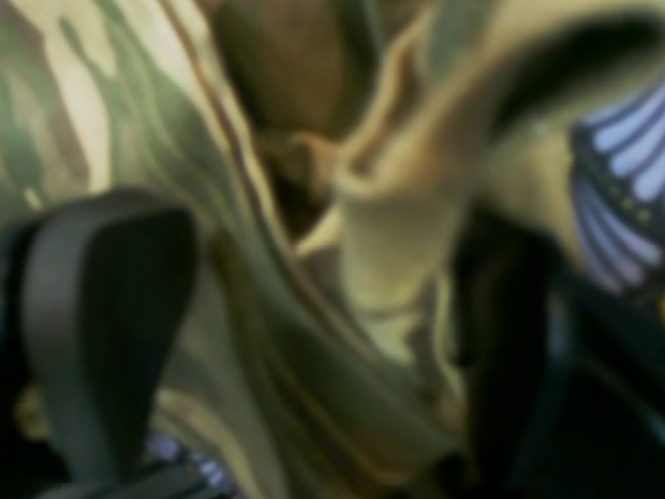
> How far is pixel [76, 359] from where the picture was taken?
Approx. 7.8 centimeters
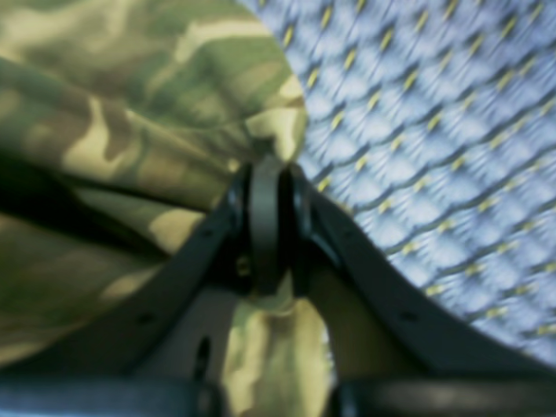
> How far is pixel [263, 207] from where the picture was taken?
Approx. 9.2 centimeters
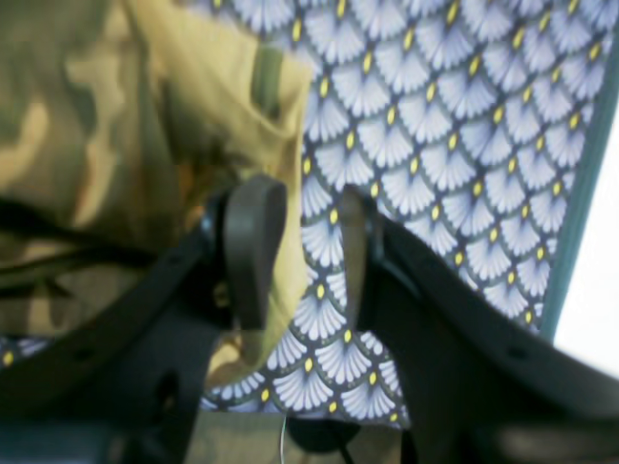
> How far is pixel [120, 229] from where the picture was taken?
Approx. 12.7 centimeters
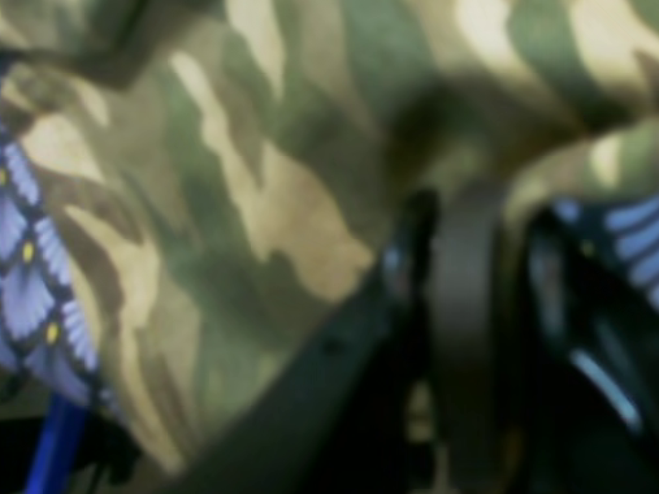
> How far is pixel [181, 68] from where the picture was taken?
Approx. 16.5 centimeters
